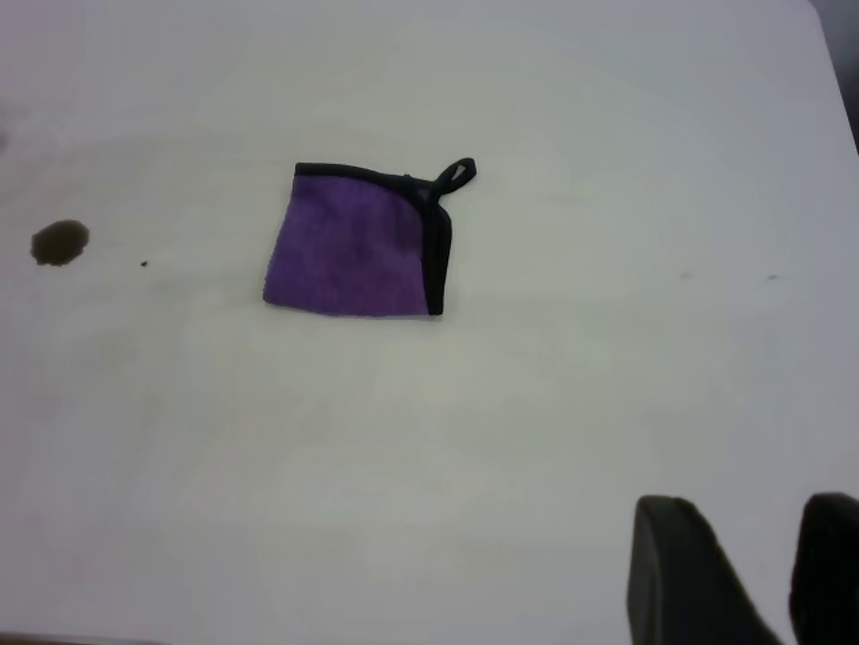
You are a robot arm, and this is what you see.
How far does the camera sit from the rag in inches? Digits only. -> 21.8
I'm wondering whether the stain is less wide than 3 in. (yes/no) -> Yes.
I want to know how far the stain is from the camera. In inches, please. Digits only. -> 22.4
